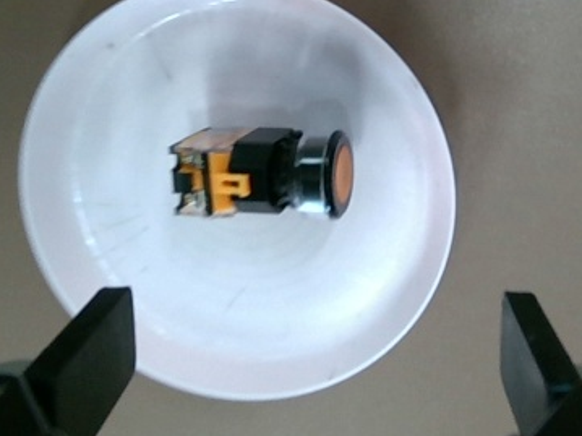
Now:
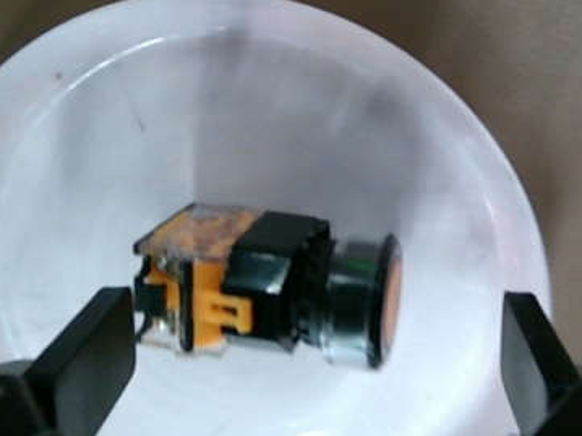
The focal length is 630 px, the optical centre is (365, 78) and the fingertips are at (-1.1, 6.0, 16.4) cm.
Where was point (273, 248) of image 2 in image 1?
[260, 144]
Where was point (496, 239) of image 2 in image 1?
[417, 134]
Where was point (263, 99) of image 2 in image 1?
[250, 50]
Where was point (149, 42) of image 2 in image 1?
[171, 17]
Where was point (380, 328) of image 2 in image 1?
[331, 187]
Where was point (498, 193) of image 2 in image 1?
[416, 104]
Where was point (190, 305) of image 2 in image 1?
[209, 183]
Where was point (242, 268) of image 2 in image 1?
[240, 156]
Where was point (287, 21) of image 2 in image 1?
out of view
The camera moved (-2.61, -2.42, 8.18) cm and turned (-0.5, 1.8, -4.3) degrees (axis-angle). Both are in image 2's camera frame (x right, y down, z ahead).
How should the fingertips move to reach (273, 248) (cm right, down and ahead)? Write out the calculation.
Match in image 1: (260, 144)
Lens distortion: small
Corrected for the turn = (260, 144) rotated by (0.5, -1.8, 4.3) degrees = (235, 130)
Parallax in y = 130 − 248 = -118 px
Pixels from centre = 130 − 78 = 52 px
Depth = (focal length × move down − pixels from centre × move ahead) / parallax = (630 × (-2.42) − 52 × 8.18) / (-118) = (-1524.6 − 425.36) / (-118) = -1949.96 / (-118) = 16.5 cm
Right of the camera = (x − centre x) × depth / focal length = (273 − 365) × 16.5 / 630 = -2.4 cm
Down from the camera = (y − centre y) × depth / focal length = (248 − 78) × 16.5 / 630 = 4.5 cm
Offset = (right, down, depth) − fingertips = (-2.4, 4.5, 16.5) − (-1.1, 6.0, 16.4) = (-1.3, -1.5, 0.1) cm
Would closing now pinch that exact spot? maybe
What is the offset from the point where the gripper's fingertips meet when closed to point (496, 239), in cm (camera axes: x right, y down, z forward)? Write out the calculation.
Match in image 1: (417, 134)
Lens distortion: small
Corrected for the turn = (417, 134) rotated by (0.5, -1.8, 4.3) degrees = (393, 131)
Parallax in y = 131 − 239 = -108 px
Pixels from centre = 131 − 78 = 53 px
Depth = (focal length × move down − pixels from centre × move ahead) / parallax = (630 × (-2.42) − 53 × 8.18) / (-108) = (-1524.6 − 433.54) / (-108) = -1958.14 / (-108) = 18.1 cm
Right of the camera = (x − centre x) × depth / focal length = (496 − 365) × 18.1 / 630 = 3.8 cm
Down from the camera = (y − centre y) × depth / focal length = (239 − 78) × 18.1 / 630 = 4.6 cm
Offset = (right, down, depth) − fingertips = (3.8, 4.6, 18.1) − (-1.1, 6.0, 16.4) = (4.9, -1.4, 1.7) cm
Would closing now pinch that exact spot? no
